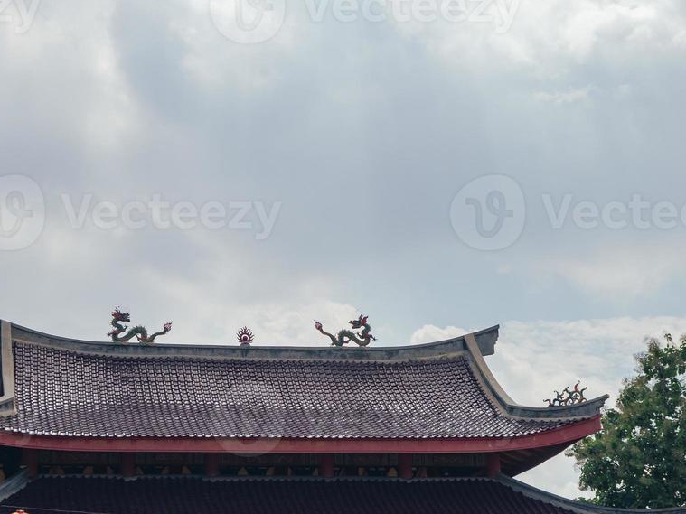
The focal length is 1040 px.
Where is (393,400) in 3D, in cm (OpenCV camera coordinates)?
(142, 408, 2962)

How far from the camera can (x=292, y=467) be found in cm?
2665

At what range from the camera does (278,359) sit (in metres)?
31.3

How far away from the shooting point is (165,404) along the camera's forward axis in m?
27.6

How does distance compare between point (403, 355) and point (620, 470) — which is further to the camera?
point (620, 470)

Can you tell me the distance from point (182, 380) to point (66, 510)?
6638mm

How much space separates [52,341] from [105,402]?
3.31m

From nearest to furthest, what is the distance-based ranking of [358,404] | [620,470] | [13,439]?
[13,439], [358,404], [620,470]

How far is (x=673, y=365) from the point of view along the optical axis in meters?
45.4

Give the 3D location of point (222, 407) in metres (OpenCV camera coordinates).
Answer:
(-3.22, 4.04, 27.80)

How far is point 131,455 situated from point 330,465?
5.05 m

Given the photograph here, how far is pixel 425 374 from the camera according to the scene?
31.5m

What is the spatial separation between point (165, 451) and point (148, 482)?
990 mm

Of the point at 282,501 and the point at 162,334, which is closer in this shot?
the point at 282,501

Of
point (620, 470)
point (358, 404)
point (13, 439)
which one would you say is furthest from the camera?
point (620, 470)

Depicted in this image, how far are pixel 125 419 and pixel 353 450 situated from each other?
5737 millimetres

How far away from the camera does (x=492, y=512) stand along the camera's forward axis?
25.7 meters

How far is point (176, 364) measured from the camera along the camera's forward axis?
30161 mm

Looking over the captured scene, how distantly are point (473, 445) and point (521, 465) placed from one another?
401 cm

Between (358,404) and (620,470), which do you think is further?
(620,470)

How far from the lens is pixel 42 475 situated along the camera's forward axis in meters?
24.8

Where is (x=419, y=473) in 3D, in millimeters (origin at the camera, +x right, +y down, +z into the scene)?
(1996, 5676, 27399)

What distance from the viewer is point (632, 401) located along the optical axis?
150 feet
